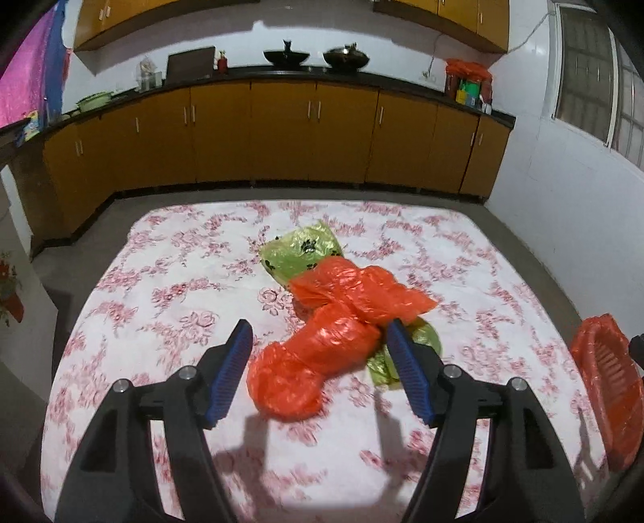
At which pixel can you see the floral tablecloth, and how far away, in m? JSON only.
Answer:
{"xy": [169, 306], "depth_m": 0.195}

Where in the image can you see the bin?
(608,386)

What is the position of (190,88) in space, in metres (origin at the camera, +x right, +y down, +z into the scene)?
(-0.771, -1.031, 1.036)

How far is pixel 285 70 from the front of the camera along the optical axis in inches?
48.94

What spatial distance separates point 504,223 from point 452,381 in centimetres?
212.3

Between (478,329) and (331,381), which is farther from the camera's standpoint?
(478,329)

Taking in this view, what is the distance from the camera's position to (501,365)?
0.168 m

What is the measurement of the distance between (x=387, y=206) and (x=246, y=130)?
1277 millimetres

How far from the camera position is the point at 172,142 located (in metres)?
1.232

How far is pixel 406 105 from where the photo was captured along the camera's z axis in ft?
4.118

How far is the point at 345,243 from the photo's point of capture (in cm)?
29.0

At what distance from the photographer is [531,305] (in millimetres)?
229

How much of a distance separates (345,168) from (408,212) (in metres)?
1.278

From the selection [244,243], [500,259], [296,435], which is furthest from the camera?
[500,259]

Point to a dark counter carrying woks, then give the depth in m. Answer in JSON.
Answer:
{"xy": [315, 73], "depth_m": 1.120}

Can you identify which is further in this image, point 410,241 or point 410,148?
point 410,148

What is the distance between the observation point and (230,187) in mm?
1555

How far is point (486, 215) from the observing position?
1.642 metres

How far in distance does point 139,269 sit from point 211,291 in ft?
0.350

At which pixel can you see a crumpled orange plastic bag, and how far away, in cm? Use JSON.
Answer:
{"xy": [334, 334], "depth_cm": 15.6}

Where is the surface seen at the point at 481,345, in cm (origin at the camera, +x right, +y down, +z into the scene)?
(15.0, 7.7, 18.6)
